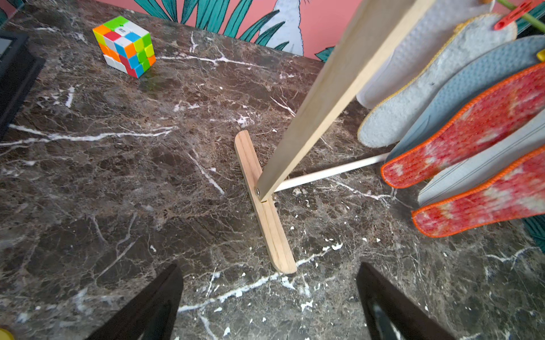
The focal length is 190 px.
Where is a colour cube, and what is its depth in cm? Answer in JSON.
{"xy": [123, 40], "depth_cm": 29.8}
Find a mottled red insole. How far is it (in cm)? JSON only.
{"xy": [491, 117], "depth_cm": 24.1}
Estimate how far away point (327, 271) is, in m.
0.284
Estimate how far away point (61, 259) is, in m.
0.207
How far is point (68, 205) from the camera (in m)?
0.230
